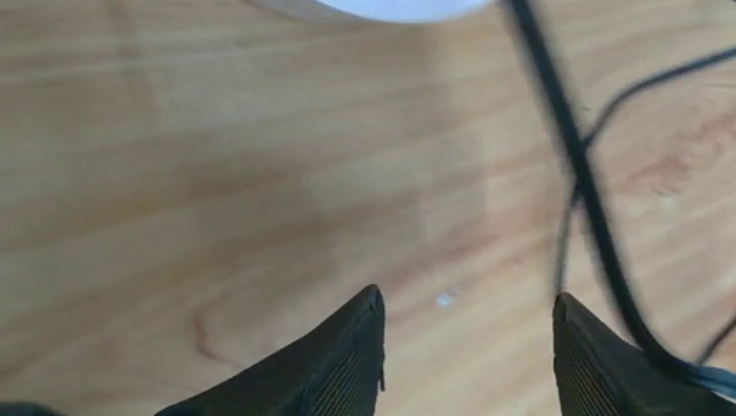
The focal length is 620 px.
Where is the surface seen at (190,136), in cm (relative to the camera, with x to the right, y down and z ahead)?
(-3.6, -1.5, 13.7)

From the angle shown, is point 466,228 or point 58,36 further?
point 466,228

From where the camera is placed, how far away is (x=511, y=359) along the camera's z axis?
0.205 m

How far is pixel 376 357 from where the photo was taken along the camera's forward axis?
0.454 feet

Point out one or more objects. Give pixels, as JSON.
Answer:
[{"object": "thin black cable", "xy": [578, 152]}]

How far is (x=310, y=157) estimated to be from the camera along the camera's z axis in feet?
0.496

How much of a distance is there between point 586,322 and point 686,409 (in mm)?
42

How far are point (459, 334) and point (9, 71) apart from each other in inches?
5.17

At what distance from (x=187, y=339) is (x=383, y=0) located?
86 millimetres

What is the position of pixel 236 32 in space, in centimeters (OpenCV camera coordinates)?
(-2.7, -3.7, 13.6)

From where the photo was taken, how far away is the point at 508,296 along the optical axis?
19.7 centimetres

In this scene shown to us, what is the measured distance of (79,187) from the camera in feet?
0.425

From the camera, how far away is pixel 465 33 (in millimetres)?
164

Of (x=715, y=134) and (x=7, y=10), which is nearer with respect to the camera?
(x=7, y=10)

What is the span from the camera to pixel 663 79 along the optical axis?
211mm

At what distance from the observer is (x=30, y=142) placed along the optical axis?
12.4cm

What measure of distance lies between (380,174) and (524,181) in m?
0.052
